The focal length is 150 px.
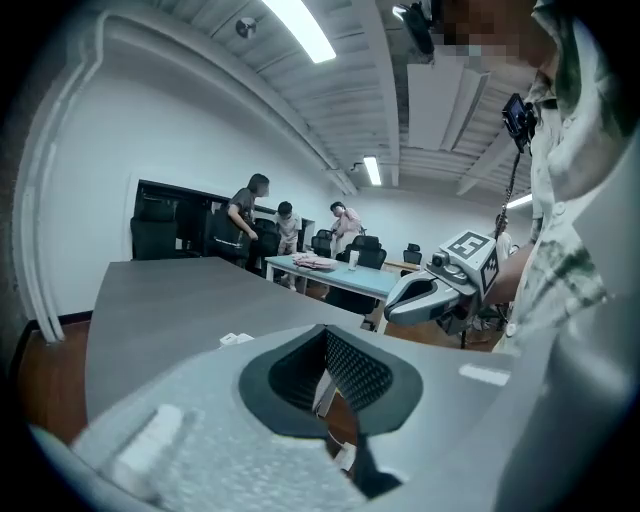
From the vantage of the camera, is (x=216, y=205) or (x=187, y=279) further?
(x=216, y=205)

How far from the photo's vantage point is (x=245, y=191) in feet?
4.362

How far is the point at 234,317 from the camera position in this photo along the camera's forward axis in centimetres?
41.9

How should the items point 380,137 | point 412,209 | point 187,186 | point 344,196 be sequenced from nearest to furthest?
1. point 187,186
2. point 380,137
3. point 412,209
4. point 344,196

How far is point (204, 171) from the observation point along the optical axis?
128.6 cm

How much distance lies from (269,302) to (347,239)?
1.423 meters

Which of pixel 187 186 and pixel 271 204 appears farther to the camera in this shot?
pixel 271 204

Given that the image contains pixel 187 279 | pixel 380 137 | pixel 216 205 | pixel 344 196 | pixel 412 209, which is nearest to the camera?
pixel 187 279

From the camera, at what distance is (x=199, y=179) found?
4.160ft

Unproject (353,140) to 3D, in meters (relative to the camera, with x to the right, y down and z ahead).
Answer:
(0.582, -1.959, 2.207)

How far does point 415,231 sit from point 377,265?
2298 mm

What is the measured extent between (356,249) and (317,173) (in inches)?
90.83

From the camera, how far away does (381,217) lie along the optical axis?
11.410ft

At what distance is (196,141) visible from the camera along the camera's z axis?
1.089 m

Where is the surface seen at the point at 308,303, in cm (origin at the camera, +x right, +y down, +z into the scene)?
(-4.8, 21.1, 62.4)

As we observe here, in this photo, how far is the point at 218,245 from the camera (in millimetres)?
1198

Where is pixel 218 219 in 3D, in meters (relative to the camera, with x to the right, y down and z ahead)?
(-0.922, -0.316, 1.210)

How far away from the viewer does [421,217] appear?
120.31 inches

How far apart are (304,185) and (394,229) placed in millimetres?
2284

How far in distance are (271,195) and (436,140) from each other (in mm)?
2440

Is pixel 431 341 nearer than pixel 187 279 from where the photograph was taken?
No

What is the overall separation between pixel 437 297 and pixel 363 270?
1316 millimetres

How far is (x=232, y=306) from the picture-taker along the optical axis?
47.7 centimetres
